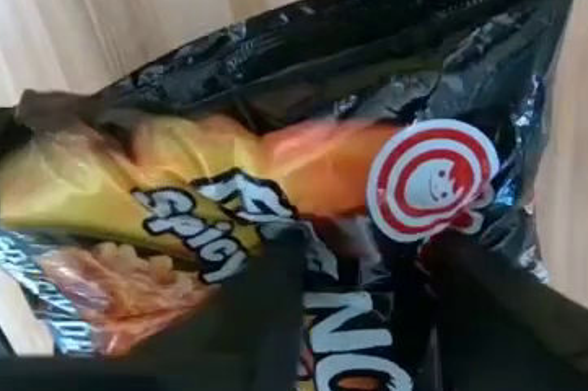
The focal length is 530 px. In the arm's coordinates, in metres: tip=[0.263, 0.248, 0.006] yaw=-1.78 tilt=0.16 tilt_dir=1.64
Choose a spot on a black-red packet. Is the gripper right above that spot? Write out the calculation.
Black-red packet: at (329, 176)
Spot straight below the gripper: (370, 252)
Error right in the image ≈ -0.006 m
Error up in the image ≈ 0.025 m
Image right, in the arm's axes = (cos(yaw), sin(yaw)) = (cos(-1.78), sin(-1.78)) = (-0.208, -0.978)
Image up, in the arm's axes = (-sin(yaw), cos(yaw)) = (0.978, -0.208)
Move = error right × image right + error up × image up = -0.006 × (-0.208, -0.978) + 0.025 × (0.978, -0.208) = (0.026, 0.001) m
New position = tip + move = (0.263, 0.248) + (0.026, 0.001) = (0.289, 0.249) m
Distance to move = √(0.026² + 0.001²) = 0.026 m
Lined up (within 0.02 m)? 0.026 ≥ 0.02, so no
